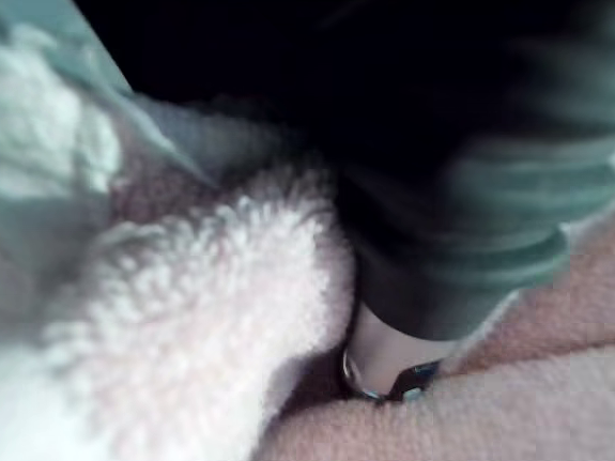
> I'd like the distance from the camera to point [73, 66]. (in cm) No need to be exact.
That's 7 cm.
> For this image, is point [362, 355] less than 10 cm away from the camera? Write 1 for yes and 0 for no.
1
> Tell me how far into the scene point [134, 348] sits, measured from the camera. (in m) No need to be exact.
Roughly 0.06 m.
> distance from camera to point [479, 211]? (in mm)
54 mm from the camera.
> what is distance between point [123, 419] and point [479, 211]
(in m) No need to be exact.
About 0.07 m, straight-line.
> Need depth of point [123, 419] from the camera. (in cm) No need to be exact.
Estimated at 6 cm.
